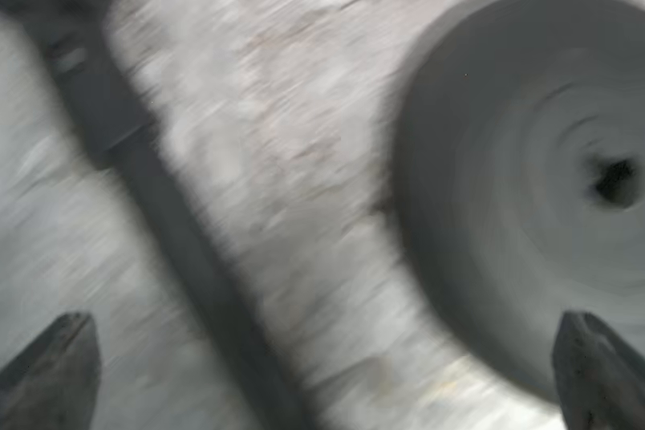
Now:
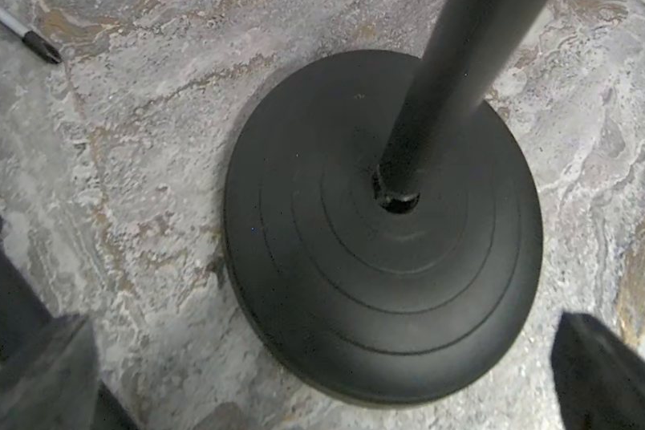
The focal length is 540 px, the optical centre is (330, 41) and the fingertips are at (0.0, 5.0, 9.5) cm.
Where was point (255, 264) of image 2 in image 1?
[424, 213]
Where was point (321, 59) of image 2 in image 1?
out of view
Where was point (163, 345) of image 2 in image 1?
[317, 279]
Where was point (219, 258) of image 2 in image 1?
[386, 198]
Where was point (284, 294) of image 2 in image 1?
[453, 254]
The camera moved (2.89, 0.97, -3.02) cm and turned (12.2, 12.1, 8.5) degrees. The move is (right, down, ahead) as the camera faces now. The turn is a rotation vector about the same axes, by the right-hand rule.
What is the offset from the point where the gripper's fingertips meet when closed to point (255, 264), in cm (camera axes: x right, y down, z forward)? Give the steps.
In image 1: (424, 213)
Lens distortion: small
Without the rotation = (424, 213) rotated by (-12.2, -12.1, -8.5) degrees = (347, 337)
Disparity in x = 347 − 255 = 92 px
Pixels from centre = 347 − 330 = 17 px
Depth = (focal length × move right − pixels from centre × move ahead) / disparity = (540 × 2.89 − 17 × (-3.02)) / 92 = (1560.6 − (-51.34)) / 92 = 1611.94 / 92 = 17.5 cm
Right of the camera ≈ -2.4 cm
Down from the camera ≈ 6.8 cm
Offset = (right, down, depth) − fingertips = (-2.4, 6.8, 17.5) − (0.0, 5.0, 9.5) = (-2.4, 1.8, 8.0) cm
Between the fingers? no
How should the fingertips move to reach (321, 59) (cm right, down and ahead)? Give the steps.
In image 1: out of view, so can't triangulate
Depth ≈ 20.8 cm
Right of the camera = (x − centre x) × depth / focal length = (321 − 330) × 20.8 / 540 = -0.3 cm
Down from the camera = (y − centre y) × depth / focal length = (59 − 41) × 20.8 / 540 = 0.7 cm
Offset = (right, down, depth) − fingertips = (-0.3, 0.7, 20.8) − (0.0, 5.0, 9.5) = (-0.3, -4.3, 11.3) cm
Between the fingers? no
